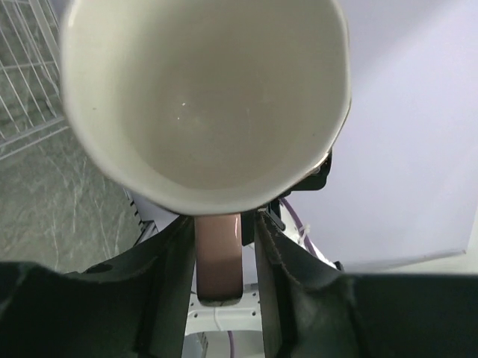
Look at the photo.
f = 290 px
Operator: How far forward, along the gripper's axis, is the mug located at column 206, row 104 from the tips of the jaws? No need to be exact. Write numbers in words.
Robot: Two centimetres
